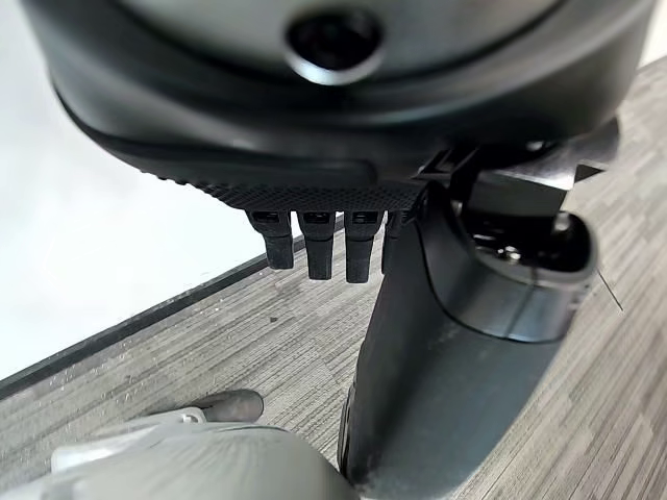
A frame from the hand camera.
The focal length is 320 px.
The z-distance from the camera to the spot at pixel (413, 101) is 1.9 inches.
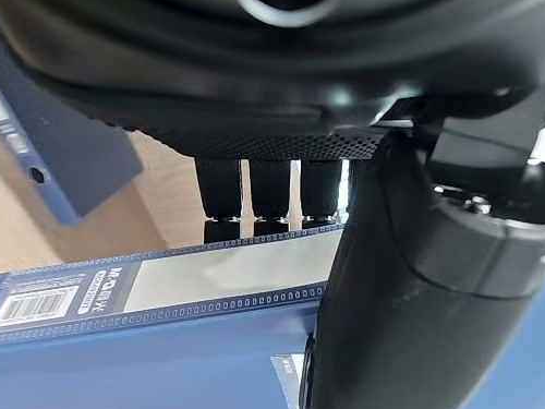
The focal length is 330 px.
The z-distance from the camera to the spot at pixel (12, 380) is 5.1 inches.
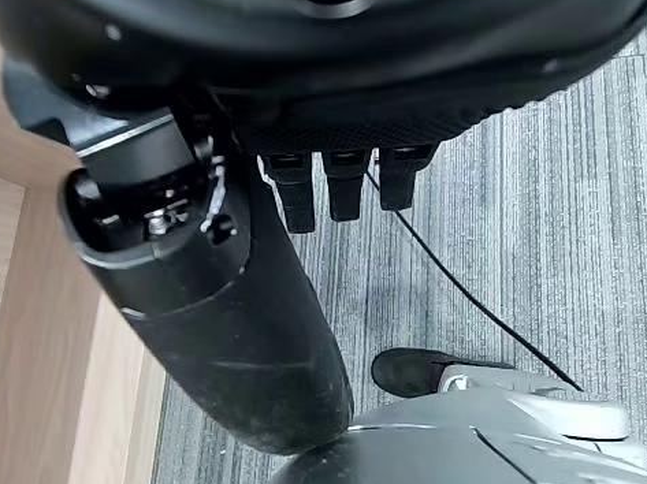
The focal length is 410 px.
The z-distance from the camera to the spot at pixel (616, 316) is 20.5 inches.
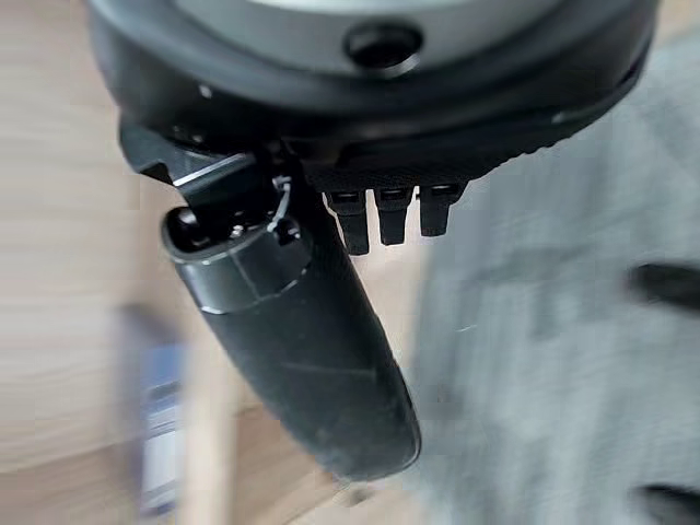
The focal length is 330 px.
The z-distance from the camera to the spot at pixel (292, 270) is 2.7 inches.
